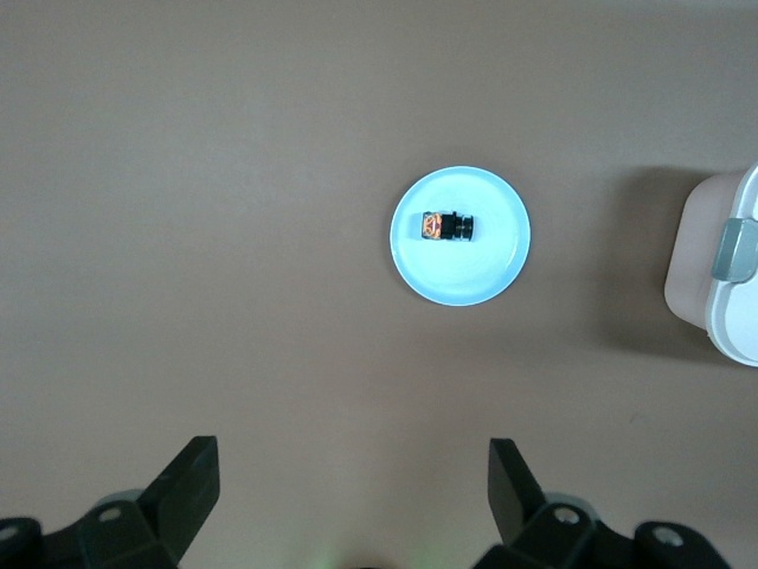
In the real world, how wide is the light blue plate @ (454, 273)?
18.8 cm
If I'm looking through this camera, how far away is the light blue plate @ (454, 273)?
63.5 cm
